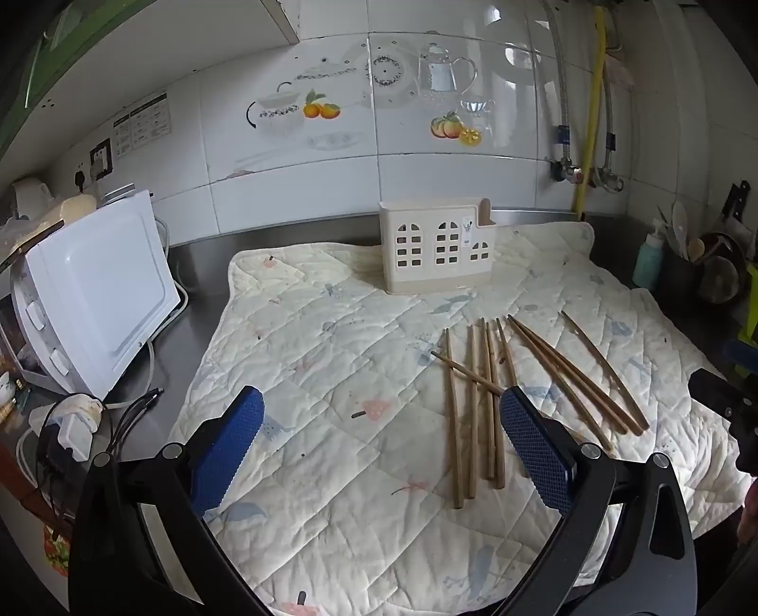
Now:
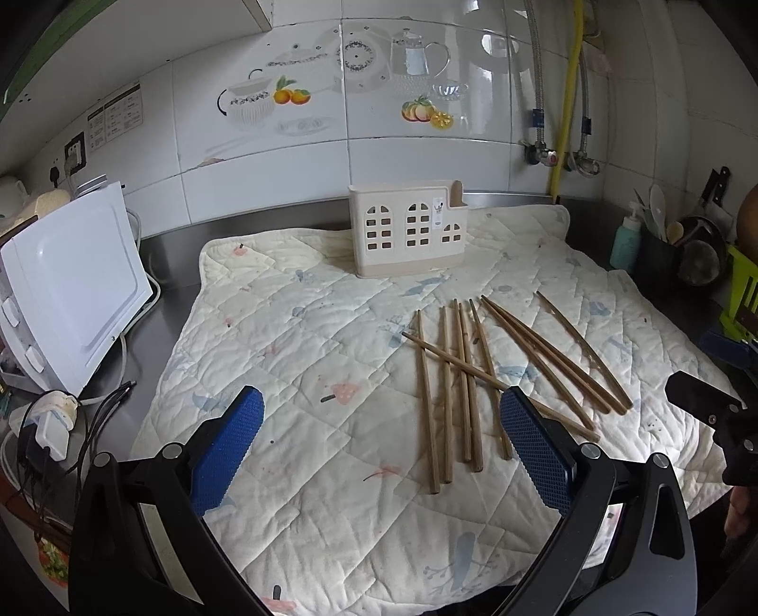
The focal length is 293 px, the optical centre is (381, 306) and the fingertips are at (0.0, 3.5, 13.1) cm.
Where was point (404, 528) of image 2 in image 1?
[428, 540]
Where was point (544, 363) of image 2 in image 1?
[566, 384]
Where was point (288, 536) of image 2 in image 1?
[316, 546]
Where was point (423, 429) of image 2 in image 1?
[450, 446]
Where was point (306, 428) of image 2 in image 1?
[337, 443]
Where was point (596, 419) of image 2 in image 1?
[613, 439]
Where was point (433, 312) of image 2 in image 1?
[461, 331]
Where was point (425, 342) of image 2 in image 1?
[453, 361]
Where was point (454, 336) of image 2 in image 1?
[481, 355]
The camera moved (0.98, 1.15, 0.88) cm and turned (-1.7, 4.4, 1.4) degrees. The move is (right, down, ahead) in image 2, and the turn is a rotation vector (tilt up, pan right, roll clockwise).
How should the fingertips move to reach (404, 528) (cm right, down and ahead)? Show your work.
Match in image 1: (428, 540)
Lens distortion: too large to triangulate
Depth by eye ~ 15.8 cm
Right of the camera ~ 1.5 cm
Down from the camera ~ 15.2 cm
Offset = (right, down, depth) - fingertips = (1.5, 15.2, 15.8) - (0.0, 3.5, 13.1) = (1.5, 11.7, 2.7) cm
Would the fingertips close on that exact spot? no
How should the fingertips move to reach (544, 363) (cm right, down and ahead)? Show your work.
Match in image 1: (566, 384)
Lens distortion: too large to triangulate
Depth by eye ~ 27.7 cm
Right of the camera ~ 17.5 cm
Down from the camera ~ 6.2 cm
Offset = (right, down, depth) - fingertips = (17.5, 6.2, 27.7) - (0.0, 3.5, 13.1) = (17.5, 2.7, 14.6) cm
Would the fingertips close on that exact spot? no
